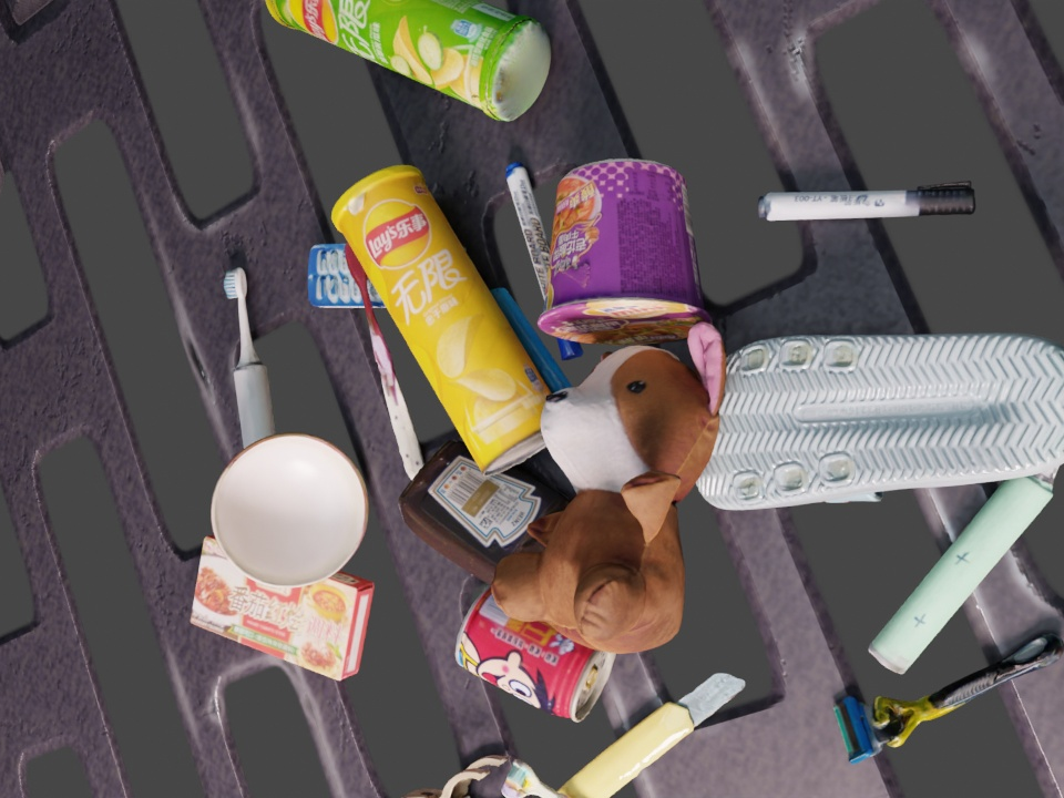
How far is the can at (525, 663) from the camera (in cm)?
69.6
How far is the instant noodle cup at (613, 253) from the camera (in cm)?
65.3
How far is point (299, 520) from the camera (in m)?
0.737
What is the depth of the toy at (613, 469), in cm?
61.4
